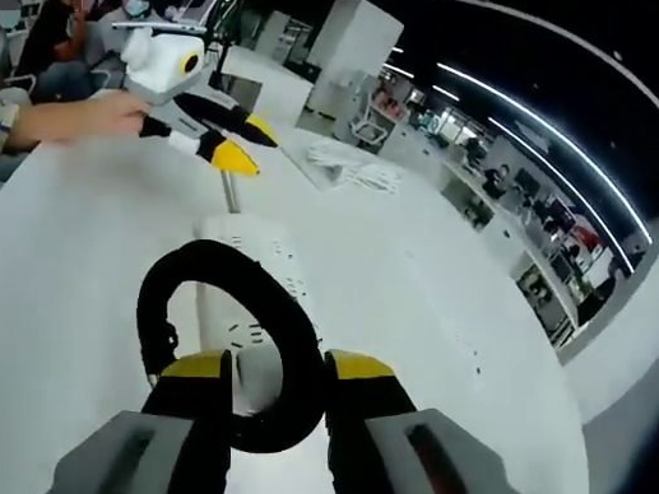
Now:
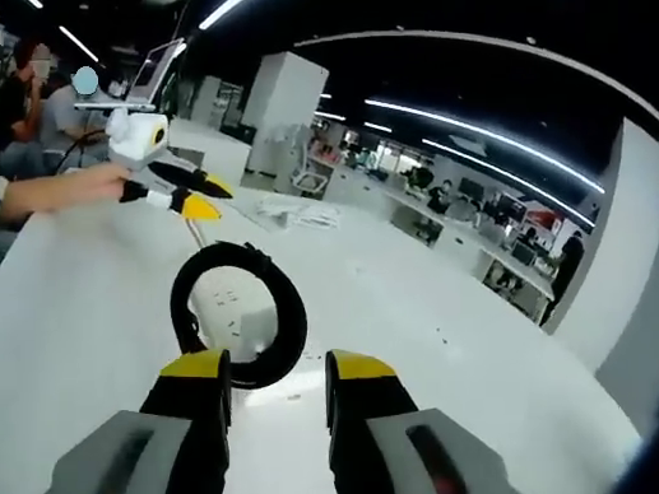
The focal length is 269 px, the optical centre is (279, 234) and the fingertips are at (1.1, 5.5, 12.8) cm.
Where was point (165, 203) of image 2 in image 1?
[191, 147]
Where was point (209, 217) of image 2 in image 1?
[244, 170]
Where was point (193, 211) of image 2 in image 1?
[224, 162]
